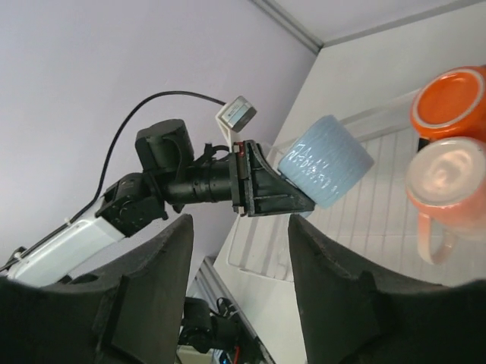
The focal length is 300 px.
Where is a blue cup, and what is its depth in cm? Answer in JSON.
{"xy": [326, 161], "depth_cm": 35.4}
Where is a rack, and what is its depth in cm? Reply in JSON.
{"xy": [364, 220], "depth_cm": 49.1}
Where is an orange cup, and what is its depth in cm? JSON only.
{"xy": [452, 102], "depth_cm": 30.7}
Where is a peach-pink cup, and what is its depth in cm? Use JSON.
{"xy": [444, 182], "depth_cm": 27.5}
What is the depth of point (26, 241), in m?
0.718
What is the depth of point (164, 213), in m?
0.407
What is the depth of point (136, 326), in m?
0.067
